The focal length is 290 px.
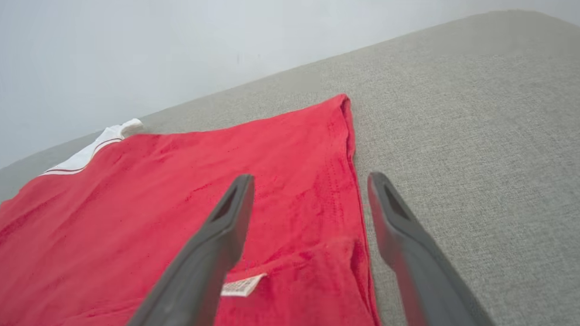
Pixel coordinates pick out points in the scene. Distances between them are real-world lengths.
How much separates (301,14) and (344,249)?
520 mm

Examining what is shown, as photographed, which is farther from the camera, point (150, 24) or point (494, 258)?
point (150, 24)

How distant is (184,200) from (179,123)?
0.627 ft

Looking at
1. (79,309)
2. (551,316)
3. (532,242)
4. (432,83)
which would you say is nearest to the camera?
(551,316)

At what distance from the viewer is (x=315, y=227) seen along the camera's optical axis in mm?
183

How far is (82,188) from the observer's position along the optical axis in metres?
0.32

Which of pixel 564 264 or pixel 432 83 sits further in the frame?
pixel 432 83

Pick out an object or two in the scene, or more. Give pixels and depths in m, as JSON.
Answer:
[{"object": "label", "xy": [243, 285], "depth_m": 0.153}]

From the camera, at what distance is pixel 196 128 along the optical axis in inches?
14.51

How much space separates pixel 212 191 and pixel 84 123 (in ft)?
2.22

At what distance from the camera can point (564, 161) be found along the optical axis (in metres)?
0.16

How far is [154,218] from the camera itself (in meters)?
0.24

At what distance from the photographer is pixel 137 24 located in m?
0.60

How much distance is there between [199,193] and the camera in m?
0.24

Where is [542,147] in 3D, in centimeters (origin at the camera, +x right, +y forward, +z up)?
(16.9, 17.2, 1.1)

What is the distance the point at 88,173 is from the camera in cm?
33.9

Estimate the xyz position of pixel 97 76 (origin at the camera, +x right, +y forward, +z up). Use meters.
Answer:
(-0.418, 0.673, 0.189)

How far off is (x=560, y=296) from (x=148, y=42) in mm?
718
